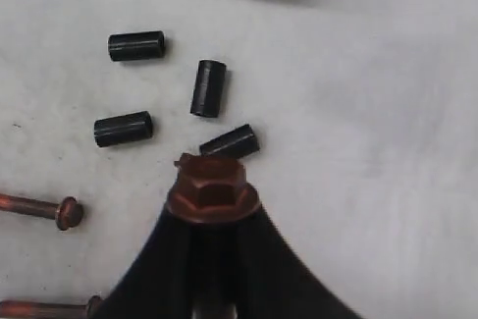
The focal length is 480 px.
If your gaze crosses the photo side to side and lands on the copper-coloured bolt @ (x=211, y=192) earlier than the copper bolt @ (x=68, y=213), which edge is it heading toward, right or left?
A: left
B: right
Answer: A
Compared with the copper-coloured bolt @ (x=211, y=192), which side edge of the frame is the copper bolt @ (x=68, y=213) closer to, right or left?
A: left
B: right
Answer: A
Using a heat-style depth colormap where near is light and far is dark, would the copper bolt @ (x=68, y=213) or the copper-coloured bolt @ (x=211, y=192) be the darker patch? Select the copper-coloured bolt @ (x=211, y=192) or the copper bolt @ (x=68, y=213).
A: the copper-coloured bolt
B: the copper bolt
Answer: B
